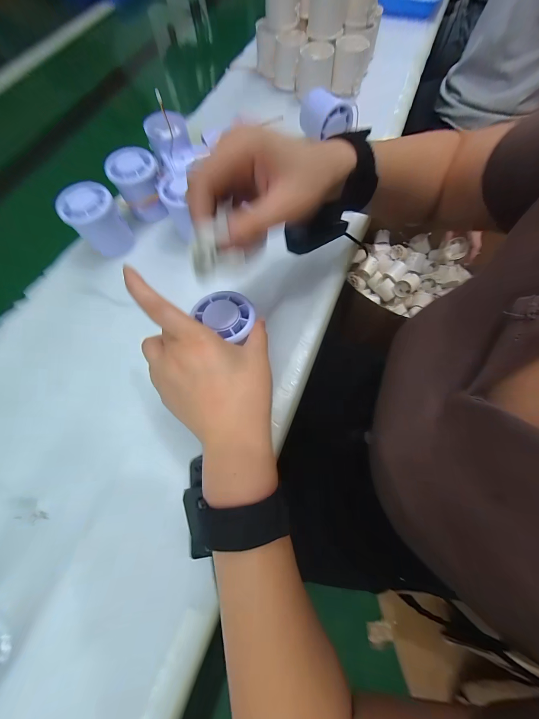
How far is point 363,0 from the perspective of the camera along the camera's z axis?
38.2 centimetres

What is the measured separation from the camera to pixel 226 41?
86.5 centimetres

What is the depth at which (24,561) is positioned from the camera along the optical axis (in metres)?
0.202

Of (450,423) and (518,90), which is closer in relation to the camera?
(450,423)

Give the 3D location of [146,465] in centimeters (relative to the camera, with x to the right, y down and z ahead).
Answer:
(-11.3, 9.8, 23.4)

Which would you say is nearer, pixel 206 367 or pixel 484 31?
pixel 206 367

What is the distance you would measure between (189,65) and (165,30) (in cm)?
15.8

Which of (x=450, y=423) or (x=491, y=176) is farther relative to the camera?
(x=491, y=176)

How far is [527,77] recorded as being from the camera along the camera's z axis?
549 mm

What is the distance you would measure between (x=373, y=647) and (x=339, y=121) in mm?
1216

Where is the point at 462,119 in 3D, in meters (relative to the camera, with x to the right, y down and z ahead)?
(0.491, -0.611, 0.644)

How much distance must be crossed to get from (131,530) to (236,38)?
56.36 inches

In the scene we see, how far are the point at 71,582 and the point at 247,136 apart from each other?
13.35 inches

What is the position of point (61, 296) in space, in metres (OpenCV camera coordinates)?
(-0.242, -0.074, 0.294)

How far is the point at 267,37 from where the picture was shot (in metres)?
0.416

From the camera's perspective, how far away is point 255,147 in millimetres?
142

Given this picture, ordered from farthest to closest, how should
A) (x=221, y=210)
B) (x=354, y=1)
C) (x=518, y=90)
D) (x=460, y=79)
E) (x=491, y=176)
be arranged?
(x=460, y=79)
(x=518, y=90)
(x=354, y=1)
(x=491, y=176)
(x=221, y=210)

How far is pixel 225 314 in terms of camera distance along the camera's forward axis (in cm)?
21.3

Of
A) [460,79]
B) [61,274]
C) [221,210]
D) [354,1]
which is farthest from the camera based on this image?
[460,79]

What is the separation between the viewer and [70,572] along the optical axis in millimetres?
203

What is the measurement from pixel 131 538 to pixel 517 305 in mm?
314

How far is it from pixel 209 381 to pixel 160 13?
4.136ft

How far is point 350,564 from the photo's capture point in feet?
1.182
